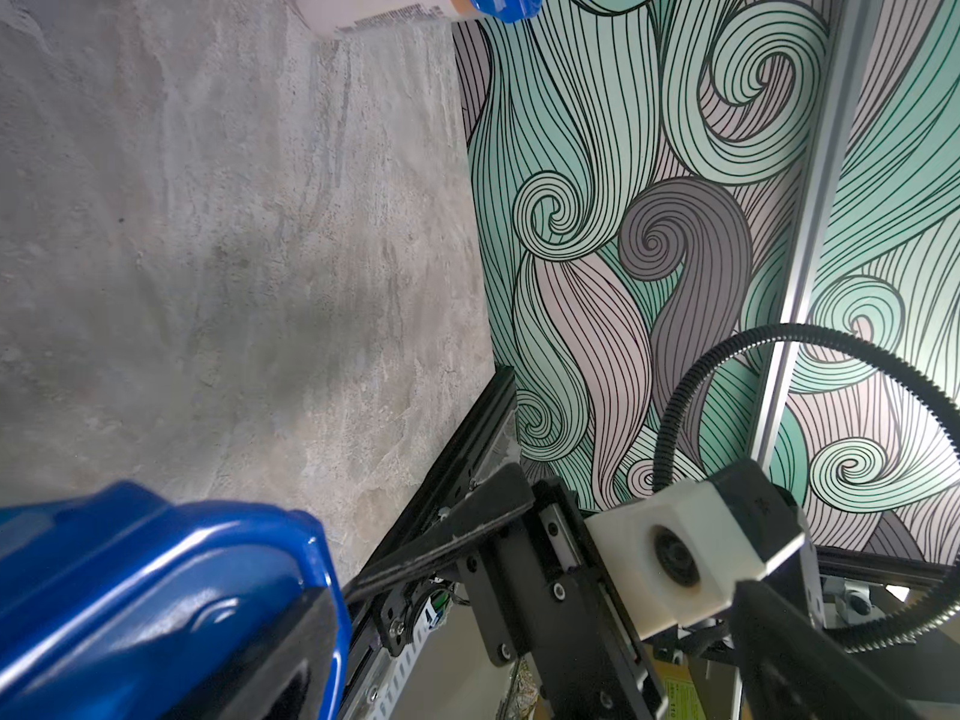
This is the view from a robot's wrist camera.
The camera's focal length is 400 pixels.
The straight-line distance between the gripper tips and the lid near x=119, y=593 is seventy-five millimetres.
